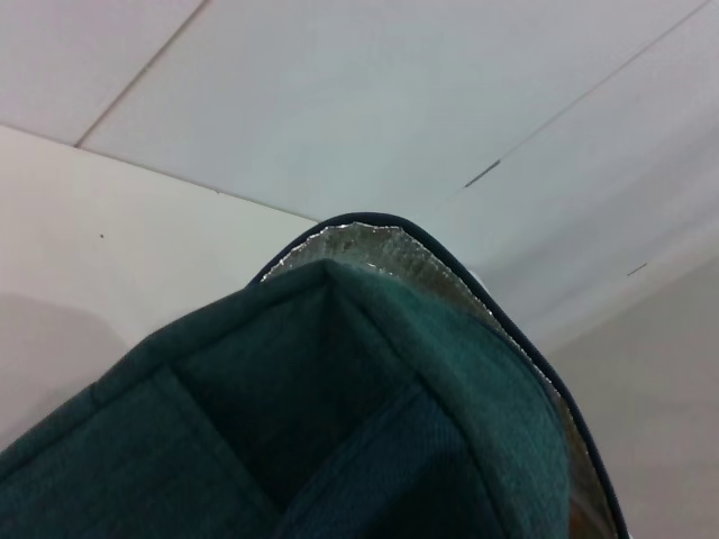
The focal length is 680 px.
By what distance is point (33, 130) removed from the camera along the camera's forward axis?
401 mm

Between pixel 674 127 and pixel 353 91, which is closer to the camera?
pixel 353 91

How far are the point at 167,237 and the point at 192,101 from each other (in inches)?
3.49

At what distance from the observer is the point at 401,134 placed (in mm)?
559

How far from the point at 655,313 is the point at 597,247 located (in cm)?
58.1

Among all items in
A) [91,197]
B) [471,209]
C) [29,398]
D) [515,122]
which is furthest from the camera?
[471,209]

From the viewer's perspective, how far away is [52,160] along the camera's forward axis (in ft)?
1.33

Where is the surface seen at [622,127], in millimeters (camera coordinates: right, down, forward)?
(282, -152, 720)

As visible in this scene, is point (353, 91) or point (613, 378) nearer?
point (353, 91)

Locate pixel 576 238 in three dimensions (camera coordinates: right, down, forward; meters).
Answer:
(0.318, -0.048, 0.971)

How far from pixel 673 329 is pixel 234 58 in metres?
1.37

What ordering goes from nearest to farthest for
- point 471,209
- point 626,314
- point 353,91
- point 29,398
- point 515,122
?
1. point 29,398
2. point 353,91
3. point 515,122
4. point 471,209
5. point 626,314

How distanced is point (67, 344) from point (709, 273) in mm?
1469

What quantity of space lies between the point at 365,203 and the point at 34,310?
35.4 cm

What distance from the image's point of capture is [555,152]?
705 mm

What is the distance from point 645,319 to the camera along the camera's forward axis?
1.54 m

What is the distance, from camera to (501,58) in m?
0.53

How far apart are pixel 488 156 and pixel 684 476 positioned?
3.703ft

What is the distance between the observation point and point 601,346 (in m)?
1.57

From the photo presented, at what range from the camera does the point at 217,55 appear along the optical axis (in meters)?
0.41

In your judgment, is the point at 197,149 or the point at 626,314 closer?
the point at 197,149

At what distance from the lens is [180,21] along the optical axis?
1.237 feet

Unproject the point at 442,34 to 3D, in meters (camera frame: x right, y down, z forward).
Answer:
(0.062, -0.165, 0.475)
